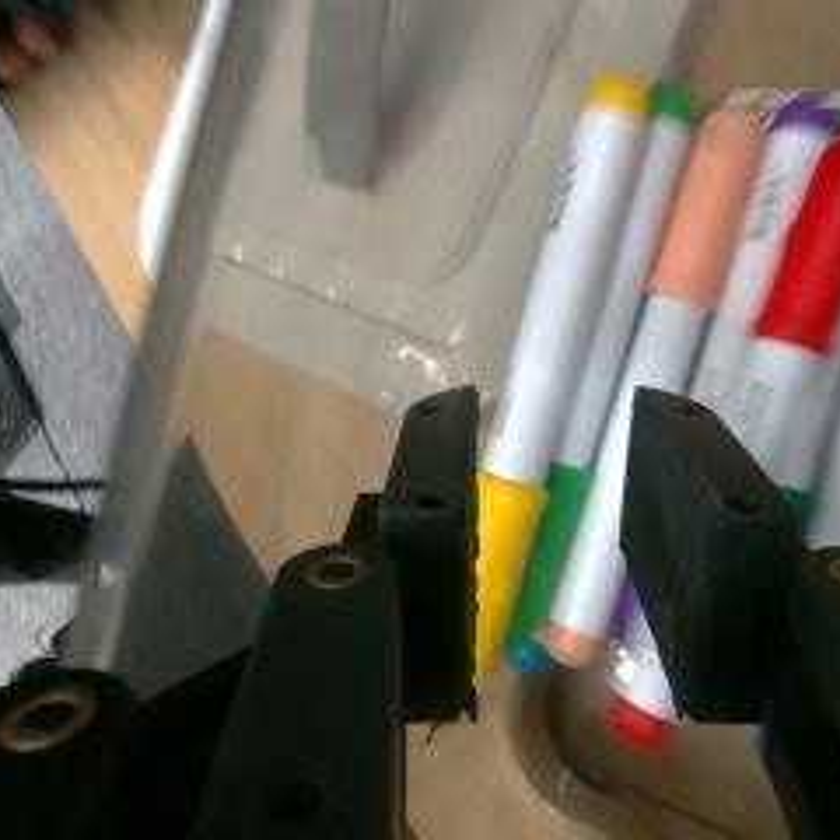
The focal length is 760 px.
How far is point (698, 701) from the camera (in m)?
0.080
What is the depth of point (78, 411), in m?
1.226
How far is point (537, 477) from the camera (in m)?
0.176
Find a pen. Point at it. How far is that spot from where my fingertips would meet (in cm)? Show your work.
Where the fingertips would meet: at (538, 463), depth ≈ 11.2 cm
Pen: at (596, 190), depth ≈ 17.6 cm
Forward = object depth − fingertip depth = 17.6 − 11.2 = 6.4 cm
Right of the fingertips ≈ 1.9 cm
Down from the fingertips ≈ -5.9 cm
Straight-line distance = √(forward² + right² + down²) = √(6.4² + 1.9² + (-5.9)²) = 8.9 cm
